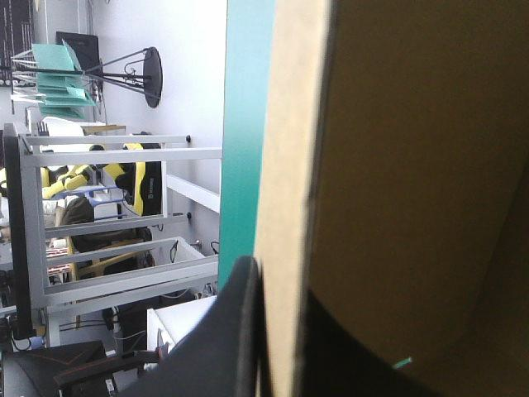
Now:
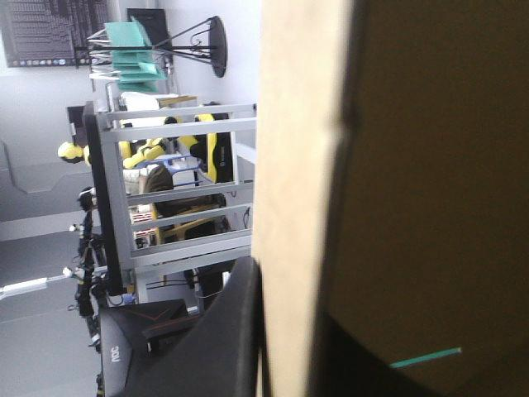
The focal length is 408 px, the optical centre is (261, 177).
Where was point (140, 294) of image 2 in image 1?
[51, 336]
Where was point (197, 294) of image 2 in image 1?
[116, 335]
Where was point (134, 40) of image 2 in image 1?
[63, 64]
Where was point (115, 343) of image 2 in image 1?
[20, 392]
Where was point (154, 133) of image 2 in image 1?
[80, 159]
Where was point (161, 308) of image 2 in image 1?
[75, 350]
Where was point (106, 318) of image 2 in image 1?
[10, 364]
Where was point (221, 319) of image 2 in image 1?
on the gripper
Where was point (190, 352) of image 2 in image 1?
on the gripper
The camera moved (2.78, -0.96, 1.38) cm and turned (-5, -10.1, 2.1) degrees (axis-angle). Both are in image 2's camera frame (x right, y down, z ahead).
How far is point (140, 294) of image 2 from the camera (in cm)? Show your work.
Match in image 1: (51, 336)
Lens distortion: small
Corrected for the turn = (51, 336) rotated by (5, 10.1, -2.1) degrees = (144, 293)
Parallax in x = 144 - 140 = 4 px, too small to triangulate
Depth ≈ 218.1 cm
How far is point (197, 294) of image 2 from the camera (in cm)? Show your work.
Match in image 1: (116, 335)
Lens distortion: small
Corrected for the turn = (116, 335) rotated by (5, 10.1, -2.1) degrees = (201, 293)
Parallax in x = 201 - 197 = 4 px, too small to triangulate
Depth ≈ 271.5 cm
